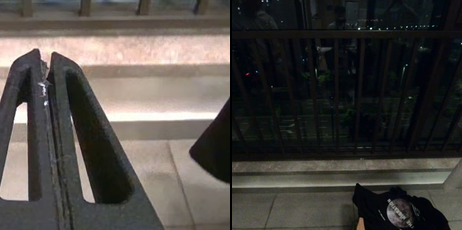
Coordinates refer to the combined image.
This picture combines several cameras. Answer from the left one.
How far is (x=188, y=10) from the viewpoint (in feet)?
3.354

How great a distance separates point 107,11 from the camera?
979 mm

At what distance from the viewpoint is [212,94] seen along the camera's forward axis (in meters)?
1.119

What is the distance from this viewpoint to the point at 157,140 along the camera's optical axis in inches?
46.33

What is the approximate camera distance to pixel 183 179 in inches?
44.08

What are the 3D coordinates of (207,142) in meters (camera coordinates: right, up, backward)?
(0.174, -0.051, -0.963)

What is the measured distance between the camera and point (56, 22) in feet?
3.114

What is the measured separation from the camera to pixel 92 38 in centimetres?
99.1

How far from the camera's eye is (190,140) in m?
1.197

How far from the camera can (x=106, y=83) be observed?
1.031 m

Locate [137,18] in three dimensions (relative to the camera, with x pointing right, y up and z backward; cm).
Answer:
(4.5, 20.6, -98.4)
